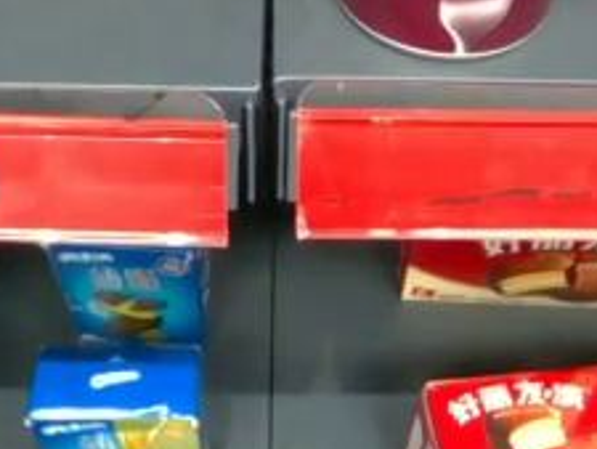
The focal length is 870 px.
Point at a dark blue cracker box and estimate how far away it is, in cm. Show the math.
Position in the image: (133, 288)
Edges: (64, 293), (204, 296)
Span in pixels = sqrt((204 - 64)**2 + (296 - 293)**2) = 140 px
True span ~ 9.7 cm
Depth = focal length * true span / span in pixels = 870 * 9.7 / 140 = 60.3 cm
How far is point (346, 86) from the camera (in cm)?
25.6
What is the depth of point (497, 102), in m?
0.25
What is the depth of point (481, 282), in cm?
65.8
